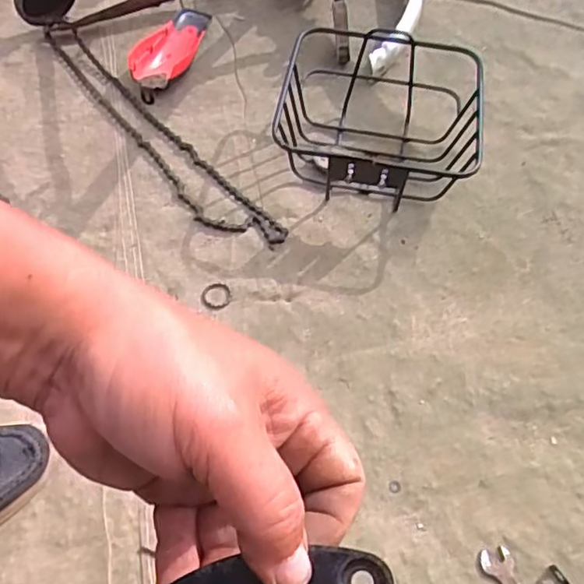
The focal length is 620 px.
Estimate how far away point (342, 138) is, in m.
0.786
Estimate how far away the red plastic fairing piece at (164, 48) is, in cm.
95.7
